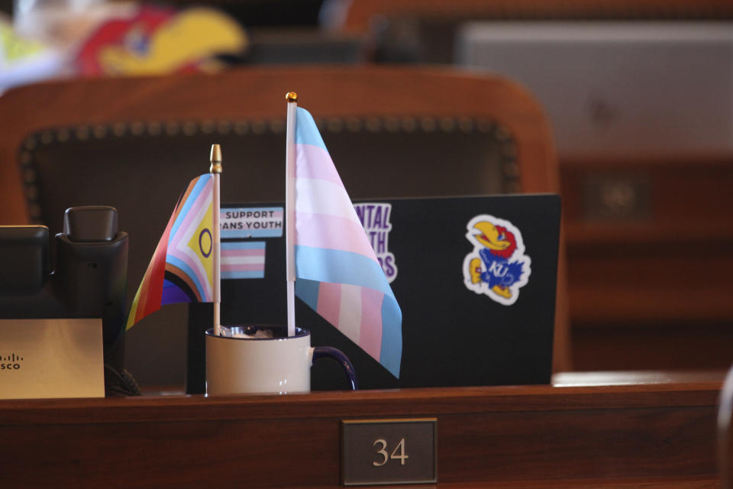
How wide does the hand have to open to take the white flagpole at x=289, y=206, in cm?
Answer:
0.7cm.
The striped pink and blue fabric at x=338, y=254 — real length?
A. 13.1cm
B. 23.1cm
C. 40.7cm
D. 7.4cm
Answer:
B.
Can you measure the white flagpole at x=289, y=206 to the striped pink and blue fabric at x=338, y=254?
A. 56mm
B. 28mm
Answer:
A.
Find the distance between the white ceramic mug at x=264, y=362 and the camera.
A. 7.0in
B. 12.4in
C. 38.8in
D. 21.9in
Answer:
C.
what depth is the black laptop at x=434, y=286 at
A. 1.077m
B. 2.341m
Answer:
A.
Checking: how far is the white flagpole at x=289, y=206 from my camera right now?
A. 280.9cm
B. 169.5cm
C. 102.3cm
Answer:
C.
